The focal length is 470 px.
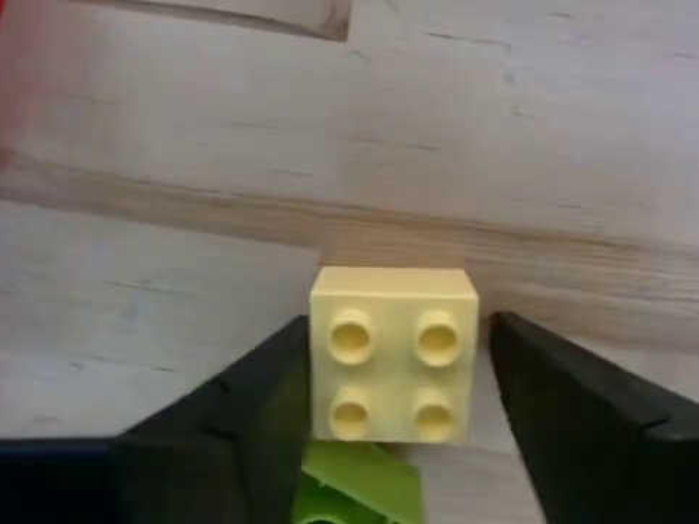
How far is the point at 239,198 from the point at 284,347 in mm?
36

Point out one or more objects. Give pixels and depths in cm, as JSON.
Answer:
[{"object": "green block", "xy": [358, 488], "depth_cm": 9.4}, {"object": "pale yellow block", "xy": [393, 357], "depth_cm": 9.0}]

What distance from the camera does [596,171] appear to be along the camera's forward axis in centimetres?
9.7

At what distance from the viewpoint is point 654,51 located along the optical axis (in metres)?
0.090

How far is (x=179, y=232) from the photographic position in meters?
0.108

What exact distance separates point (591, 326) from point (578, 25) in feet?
0.208

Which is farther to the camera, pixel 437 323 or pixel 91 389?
pixel 91 389

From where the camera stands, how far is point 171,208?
0.107 metres

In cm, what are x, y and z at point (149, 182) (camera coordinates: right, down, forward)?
(-4.4, -1.7, 10.6)

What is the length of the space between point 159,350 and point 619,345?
0.353ft

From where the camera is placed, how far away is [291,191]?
10.3cm

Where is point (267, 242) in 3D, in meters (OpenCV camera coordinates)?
(-0.018, -0.004, 0.107)

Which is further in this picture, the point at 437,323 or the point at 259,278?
the point at 259,278

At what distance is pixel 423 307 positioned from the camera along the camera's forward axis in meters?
0.088

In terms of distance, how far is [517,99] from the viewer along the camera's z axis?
3.73 inches

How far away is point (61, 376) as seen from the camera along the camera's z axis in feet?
0.391

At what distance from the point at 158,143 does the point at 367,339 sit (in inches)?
2.42
